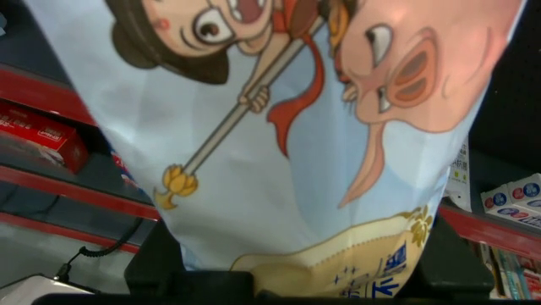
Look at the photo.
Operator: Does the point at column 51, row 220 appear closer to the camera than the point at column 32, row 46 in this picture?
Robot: no
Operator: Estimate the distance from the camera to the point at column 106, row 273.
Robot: roughly 39.5 inches
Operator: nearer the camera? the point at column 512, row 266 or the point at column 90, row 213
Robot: the point at column 512, row 266
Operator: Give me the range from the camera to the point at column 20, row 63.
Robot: roughly 13.7 inches
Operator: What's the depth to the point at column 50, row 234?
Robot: roughly 39.0 inches
